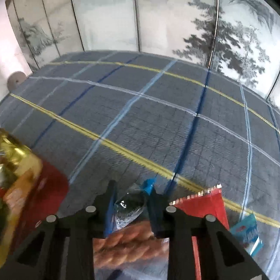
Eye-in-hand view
Input: Depth estimate for the worktop near (154, 129), please. (in cm)
Output: 17.6 centimeters
Input: Depth estimate for the point at (34, 109), please. (in cm)
Output: 22.5 centimeters
Input: Depth estimate for the point at (159, 118), please. (in cm)
Output: 18.7 centimeters
Input: Depth estimate for the point at (200, 207), please. (in cm)
Output: 10.6 centimeters
